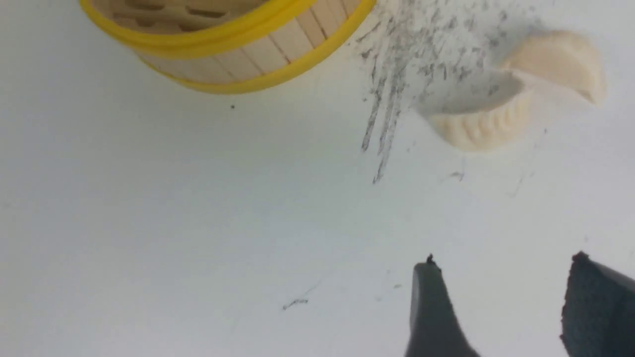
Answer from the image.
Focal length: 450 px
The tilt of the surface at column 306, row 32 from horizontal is 87 degrees.
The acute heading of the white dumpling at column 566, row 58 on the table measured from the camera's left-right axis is 30 degrees.
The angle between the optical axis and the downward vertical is 23 degrees.
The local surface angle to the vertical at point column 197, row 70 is 2 degrees.
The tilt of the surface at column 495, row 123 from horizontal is 58 degrees.
